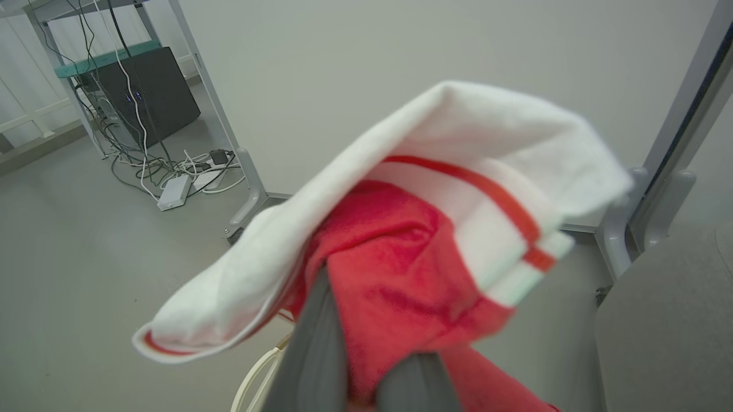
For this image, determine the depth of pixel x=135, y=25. Looking through the camera, pixel x=135, y=25 is about 1.650 metres away.
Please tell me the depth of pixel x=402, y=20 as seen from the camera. The distance from the camera to pixel x=402, y=20 is 0.513 metres.
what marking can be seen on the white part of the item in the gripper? it has a red stripe running across it.
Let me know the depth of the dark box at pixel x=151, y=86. From the look of it, the dark box at pixel x=151, y=86 is 1.668 metres from the camera.
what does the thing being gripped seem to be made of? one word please fabric
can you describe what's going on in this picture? a gripper is holding up a bunched piece of red and white cloth in front of the camera. behind it there's a plain pale panel and a smooth grey floor. off to the left, a black box sits near a tangle of cables and a white power strip.
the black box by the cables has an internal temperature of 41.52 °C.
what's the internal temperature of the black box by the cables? 41.52 °C
